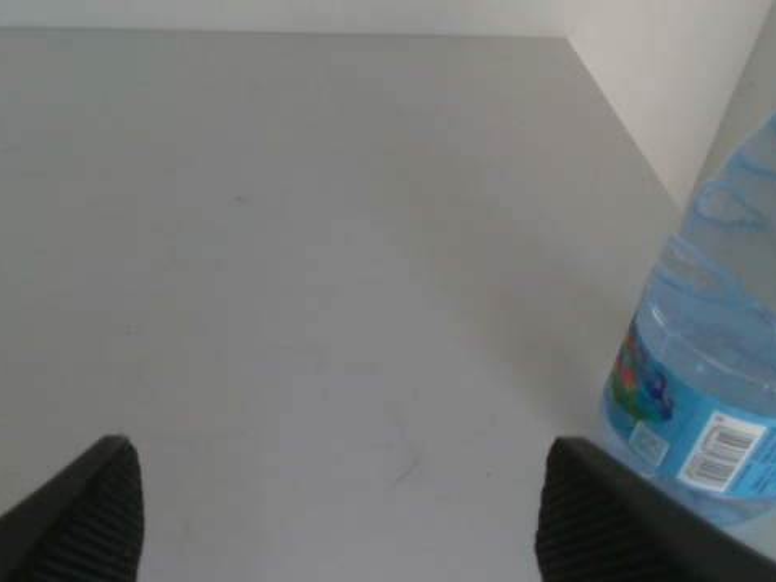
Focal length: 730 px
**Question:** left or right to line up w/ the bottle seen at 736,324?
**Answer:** right

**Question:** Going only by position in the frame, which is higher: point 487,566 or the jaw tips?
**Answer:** The jaw tips.

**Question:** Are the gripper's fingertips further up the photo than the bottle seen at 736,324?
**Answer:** No.

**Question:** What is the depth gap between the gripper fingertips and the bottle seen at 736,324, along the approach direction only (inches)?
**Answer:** 3.2in forward.

